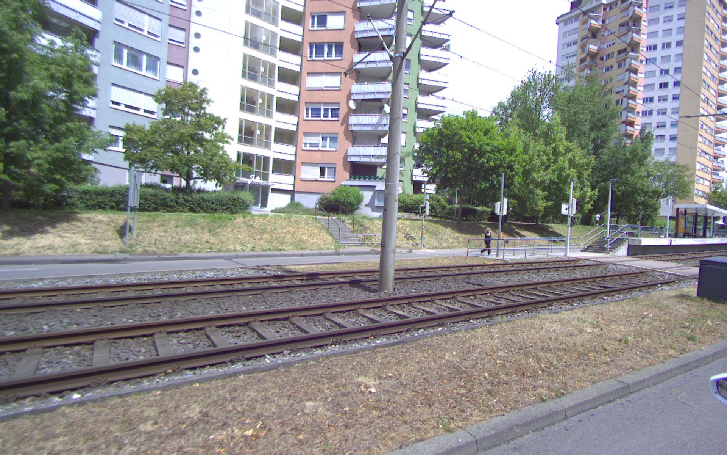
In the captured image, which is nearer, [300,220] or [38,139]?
[38,139]

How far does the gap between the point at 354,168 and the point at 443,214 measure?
9.79 metres

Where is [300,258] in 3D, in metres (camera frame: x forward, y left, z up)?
(14.92, 2.62, -1.09)

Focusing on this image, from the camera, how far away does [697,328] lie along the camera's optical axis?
530 cm

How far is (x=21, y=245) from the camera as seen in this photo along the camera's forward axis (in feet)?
44.0

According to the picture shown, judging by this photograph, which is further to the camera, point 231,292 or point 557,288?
point 557,288

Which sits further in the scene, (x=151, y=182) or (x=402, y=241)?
(x=151, y=182)

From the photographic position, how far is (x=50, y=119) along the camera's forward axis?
14.3 m

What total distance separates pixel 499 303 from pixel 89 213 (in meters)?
17.7

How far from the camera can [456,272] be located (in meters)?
11.6

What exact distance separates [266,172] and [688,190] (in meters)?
88.5

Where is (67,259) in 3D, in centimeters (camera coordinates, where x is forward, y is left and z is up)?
(1265, 1014, -96)

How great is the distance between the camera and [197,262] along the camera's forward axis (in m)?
12.3

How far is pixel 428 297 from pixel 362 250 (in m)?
11.8

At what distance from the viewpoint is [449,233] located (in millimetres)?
27624

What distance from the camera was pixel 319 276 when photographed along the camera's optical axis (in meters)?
10.3

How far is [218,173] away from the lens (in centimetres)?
2663

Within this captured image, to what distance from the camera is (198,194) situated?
2284cm

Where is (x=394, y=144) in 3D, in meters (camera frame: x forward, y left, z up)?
(8.69, -0.66, 1.92)

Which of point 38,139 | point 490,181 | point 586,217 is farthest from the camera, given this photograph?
point 586,217

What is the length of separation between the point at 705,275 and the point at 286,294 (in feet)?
27.0

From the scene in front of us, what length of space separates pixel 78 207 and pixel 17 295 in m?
12.2

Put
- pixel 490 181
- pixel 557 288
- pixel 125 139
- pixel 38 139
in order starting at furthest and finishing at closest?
pixel 490 181
pixel 125 139
pixel 38 139
pixel 557 288
